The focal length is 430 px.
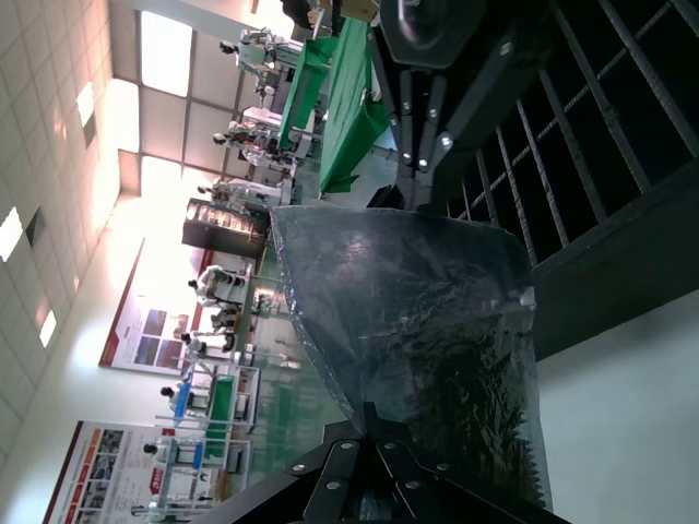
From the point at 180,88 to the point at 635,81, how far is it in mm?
7566

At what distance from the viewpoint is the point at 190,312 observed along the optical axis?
25.396 feet

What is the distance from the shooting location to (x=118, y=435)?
6.279 m

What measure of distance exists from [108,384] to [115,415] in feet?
1.645

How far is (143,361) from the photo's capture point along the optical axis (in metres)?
7.151

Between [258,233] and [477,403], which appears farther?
[258,233]

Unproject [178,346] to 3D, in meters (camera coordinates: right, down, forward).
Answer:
(-2.915, 1.506, 7.418)

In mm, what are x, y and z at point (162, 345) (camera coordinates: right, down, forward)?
(-3178, 1478, 7362)

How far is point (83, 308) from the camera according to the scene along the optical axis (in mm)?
7136

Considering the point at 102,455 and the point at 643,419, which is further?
the point at 102,455

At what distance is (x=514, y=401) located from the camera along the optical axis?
209 mm

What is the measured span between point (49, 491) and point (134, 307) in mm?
2897

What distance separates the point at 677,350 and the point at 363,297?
0.880 feet

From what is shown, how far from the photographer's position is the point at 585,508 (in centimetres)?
35.5

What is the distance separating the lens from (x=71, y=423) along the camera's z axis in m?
6.304

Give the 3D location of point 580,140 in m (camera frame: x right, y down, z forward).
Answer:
(0.194, -0.099, 0.352)

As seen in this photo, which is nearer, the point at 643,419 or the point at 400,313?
the point at 400,313

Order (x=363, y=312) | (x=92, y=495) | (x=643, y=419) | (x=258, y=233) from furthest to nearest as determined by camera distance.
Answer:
(x=258, y=233) > (x=92, y=495) > (x=643, y=419) > (x=363, y=312)

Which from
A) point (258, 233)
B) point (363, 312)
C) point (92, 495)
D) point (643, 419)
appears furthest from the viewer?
point (258, 233)

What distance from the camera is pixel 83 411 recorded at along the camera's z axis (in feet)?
21.189

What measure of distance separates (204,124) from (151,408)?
187.98 inches

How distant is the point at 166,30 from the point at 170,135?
180.4 cm

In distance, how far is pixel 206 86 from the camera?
6.805 meters
